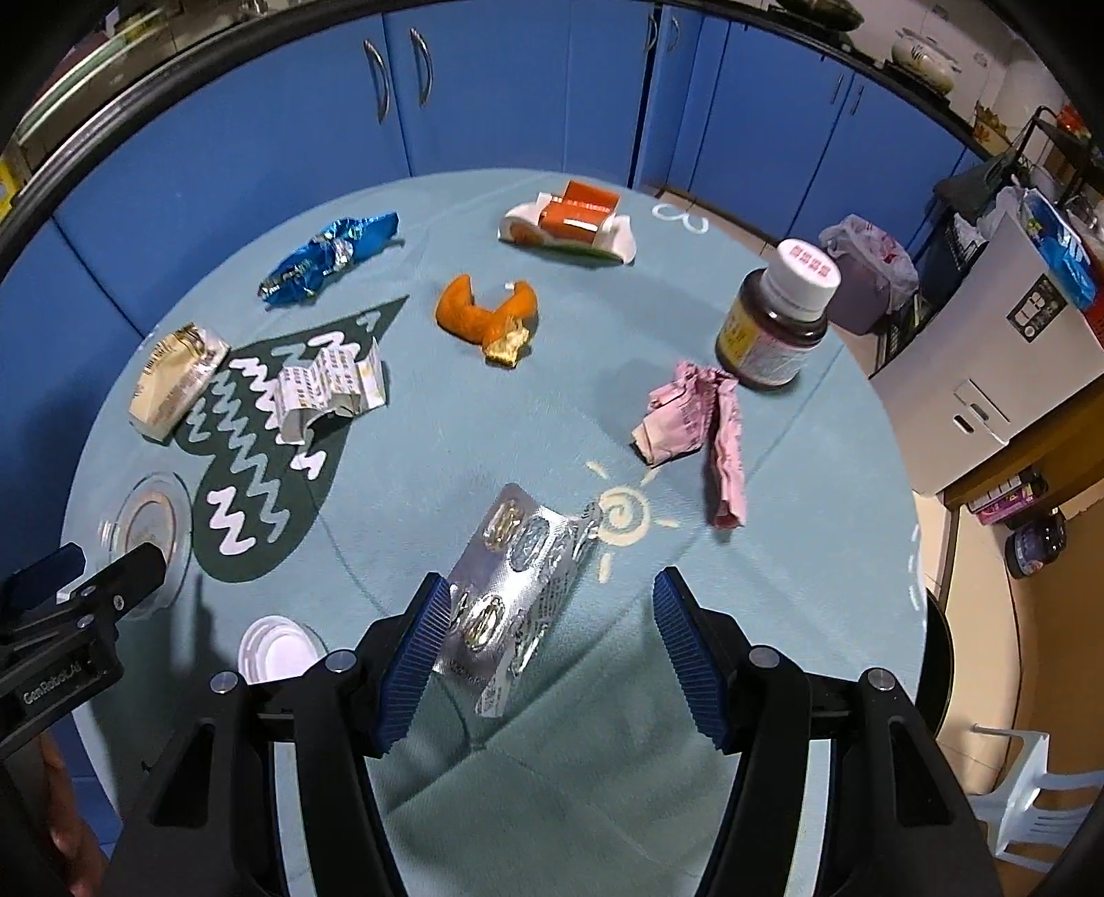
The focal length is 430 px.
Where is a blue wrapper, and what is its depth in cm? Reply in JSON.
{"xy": [332, 256], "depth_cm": 20.4}
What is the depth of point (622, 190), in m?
0.27
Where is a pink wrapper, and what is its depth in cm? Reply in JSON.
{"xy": [694, 425], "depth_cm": 16.3}
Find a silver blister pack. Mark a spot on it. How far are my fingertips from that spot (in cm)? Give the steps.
Where the fingertips would meet: pixel (554, 585), depth: about 12.9 cm
Silver blister pack: pixel (515, 587), depth: about 13.5 cm
Forward = object depth - fingertip depth = 13.5 - 12.9 = 0.6 cm
Right of the fingertips: about -1.3 cm
Down from the fingertips: about 0.2 cm
Distance = sqrt(forward^2 + right^2 + down^2) = sqrt(0.6^2 + (-1.3)^2 + 0.2^2) = 1.4 cm
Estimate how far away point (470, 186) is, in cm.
26.4
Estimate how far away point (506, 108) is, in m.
0.47
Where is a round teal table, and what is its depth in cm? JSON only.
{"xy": [794, 587], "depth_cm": 14.8}
